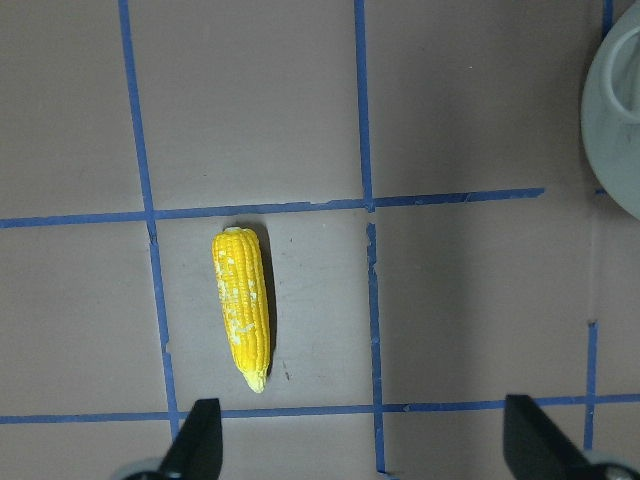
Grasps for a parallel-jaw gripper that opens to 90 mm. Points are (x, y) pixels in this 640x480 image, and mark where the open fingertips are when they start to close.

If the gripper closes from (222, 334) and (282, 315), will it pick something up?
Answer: Yes

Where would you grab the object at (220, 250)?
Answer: [[219, 314], [278, 307]]

